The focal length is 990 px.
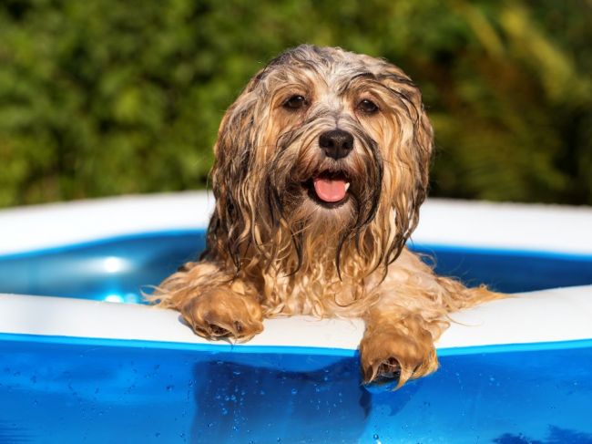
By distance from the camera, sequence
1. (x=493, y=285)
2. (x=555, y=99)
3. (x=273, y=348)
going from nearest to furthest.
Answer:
(x=273, y=348) < (x=493, y=285) < (x=555, y=99)

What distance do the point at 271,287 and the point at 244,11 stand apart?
5.01 metres

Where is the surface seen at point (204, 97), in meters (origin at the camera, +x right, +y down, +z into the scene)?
(-0.77, -1.04, 8.28)

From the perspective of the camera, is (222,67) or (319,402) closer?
(319,402)

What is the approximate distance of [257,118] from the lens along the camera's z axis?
3.58 meters

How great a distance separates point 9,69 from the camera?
817 centimetres

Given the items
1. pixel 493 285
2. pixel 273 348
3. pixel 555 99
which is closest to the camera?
pixel 273 348

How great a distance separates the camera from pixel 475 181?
27.3 feet

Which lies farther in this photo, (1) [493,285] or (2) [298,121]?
(1) [493,285]

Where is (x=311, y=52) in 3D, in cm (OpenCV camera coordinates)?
(6, -62, 364)

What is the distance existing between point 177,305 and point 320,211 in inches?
26.3

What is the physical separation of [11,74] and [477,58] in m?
3.90

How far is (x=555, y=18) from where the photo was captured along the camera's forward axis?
8852 mm

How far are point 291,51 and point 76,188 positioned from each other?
5.57m

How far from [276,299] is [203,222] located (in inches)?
101

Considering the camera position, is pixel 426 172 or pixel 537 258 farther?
pixel 537 258

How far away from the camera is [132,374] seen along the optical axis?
3.35 meters

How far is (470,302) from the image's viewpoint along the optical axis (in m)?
3.94

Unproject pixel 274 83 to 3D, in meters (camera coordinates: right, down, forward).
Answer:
(-0.08, -0.50, 3.57)

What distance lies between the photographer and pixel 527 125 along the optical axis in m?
8.21

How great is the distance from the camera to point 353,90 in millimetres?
3494

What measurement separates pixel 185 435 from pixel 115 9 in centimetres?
548

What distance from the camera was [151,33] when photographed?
8250mm
